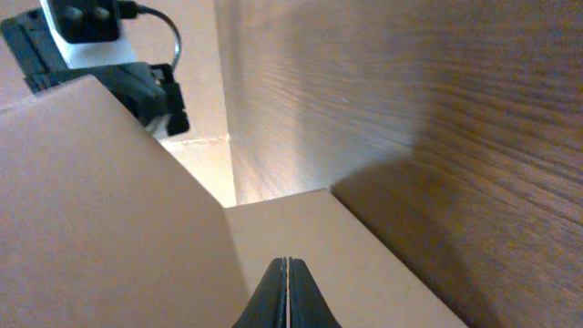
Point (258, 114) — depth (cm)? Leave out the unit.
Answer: 51.4
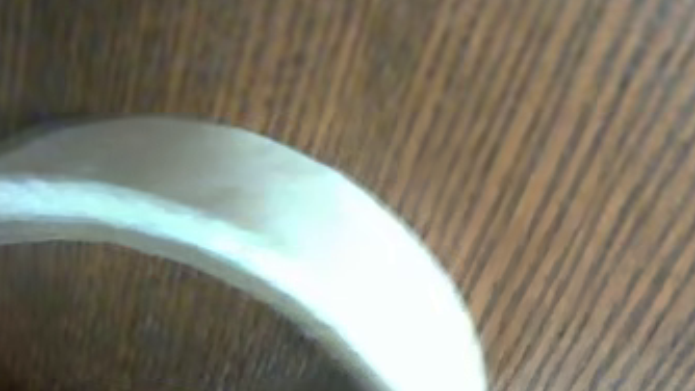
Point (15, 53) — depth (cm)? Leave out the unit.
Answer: 9.8
